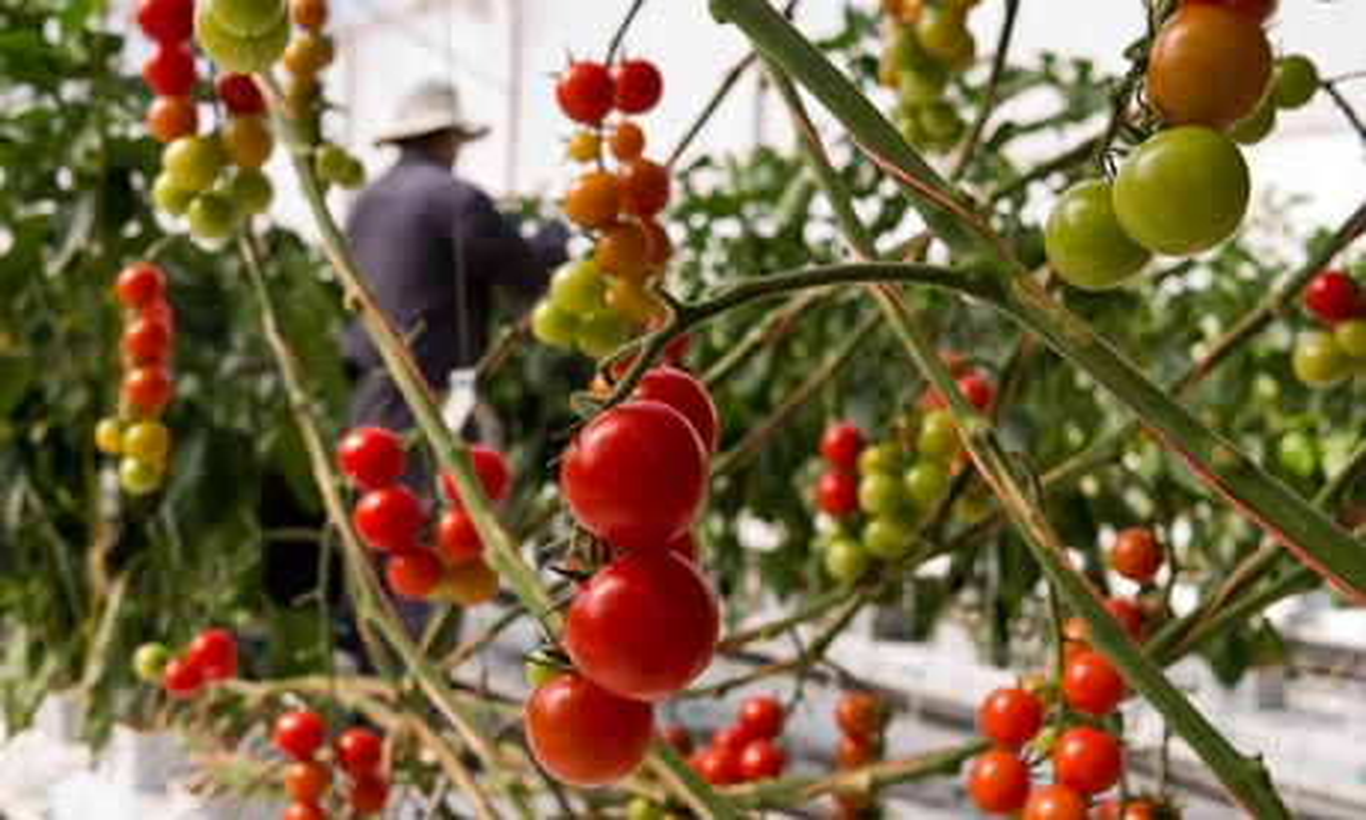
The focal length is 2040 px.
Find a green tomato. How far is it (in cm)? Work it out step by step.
Location: (1183, 191)
Edges: (1121, 221), (1245, 161)
Apparent size = √((1245 - 1121)² + (221 - 161)²) = 138 px
True size ≈ 2.6 cm
Distance = focal length · true size / apparent size = 2040 · 2.6 / 138 = 38.4 cm
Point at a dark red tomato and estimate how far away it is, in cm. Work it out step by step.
Location: (642, 625)
Edges: (574, 664), (711, 589)
Apparent size = √((711 - 574)² + (664 - 589)²) = 156 px
True size ≈ 3.3 cm
Distance = focal length · true size / apparent size = 2040 · 3.3 / 156 = 43.2 cm
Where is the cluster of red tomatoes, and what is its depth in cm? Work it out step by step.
Location: (628, 580)
Edges: (592, 785), (666, 366)
Apparent size = √((666 - 592)² + (785 - 366)²) = 425 px
True size ≈ 9.1 cm
Distance = focal length · true size / apparent size = 2040 · 9.1 / 425 = 43.7 cm
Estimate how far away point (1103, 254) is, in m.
0.414
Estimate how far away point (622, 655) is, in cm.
42.8
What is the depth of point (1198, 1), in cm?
40.1
